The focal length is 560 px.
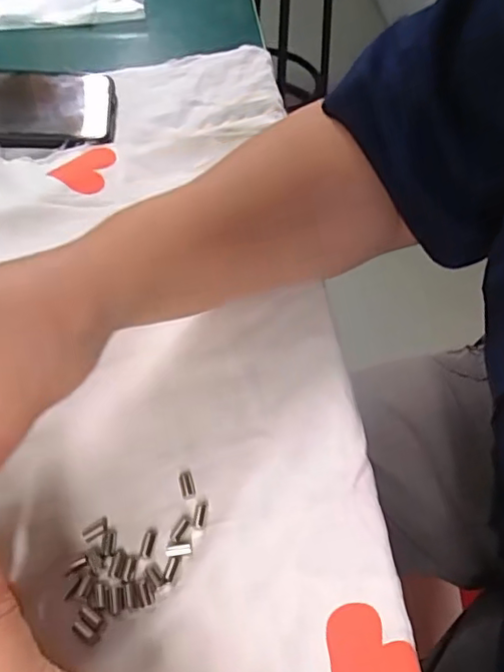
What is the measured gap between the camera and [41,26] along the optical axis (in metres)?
0.521

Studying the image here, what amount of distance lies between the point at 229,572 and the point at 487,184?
21.1 cm

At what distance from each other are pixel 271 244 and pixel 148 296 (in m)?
0.072

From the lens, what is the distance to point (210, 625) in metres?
0.227

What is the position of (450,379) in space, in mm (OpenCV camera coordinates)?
(170, 40, 471)

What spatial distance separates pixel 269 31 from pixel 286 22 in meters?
0.053

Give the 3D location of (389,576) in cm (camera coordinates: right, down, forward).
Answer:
(6.3, 11.1, 24.2)

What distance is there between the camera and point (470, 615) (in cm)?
45.3

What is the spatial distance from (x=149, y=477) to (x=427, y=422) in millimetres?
266

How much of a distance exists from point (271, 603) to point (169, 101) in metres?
0.377

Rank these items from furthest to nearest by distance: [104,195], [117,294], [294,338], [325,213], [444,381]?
[444,381] → [104,195] → [294,338] → [325,213] → [117,294]

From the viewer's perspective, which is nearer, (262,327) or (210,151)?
(262,327)

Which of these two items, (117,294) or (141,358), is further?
(141,358)

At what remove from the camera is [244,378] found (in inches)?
12.10

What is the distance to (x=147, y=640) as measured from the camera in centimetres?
22.3

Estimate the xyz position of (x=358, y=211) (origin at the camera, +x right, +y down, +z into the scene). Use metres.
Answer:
(0.056, -0.063, 0.302)

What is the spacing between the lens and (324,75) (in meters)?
1.671

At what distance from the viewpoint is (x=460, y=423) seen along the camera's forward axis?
447mm

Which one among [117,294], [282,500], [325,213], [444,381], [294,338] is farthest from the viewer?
[444,381]

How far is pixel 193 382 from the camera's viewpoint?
307 mm

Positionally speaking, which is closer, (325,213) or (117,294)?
(117,294)

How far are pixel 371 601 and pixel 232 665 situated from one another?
0.216 feet

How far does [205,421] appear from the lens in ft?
0.953
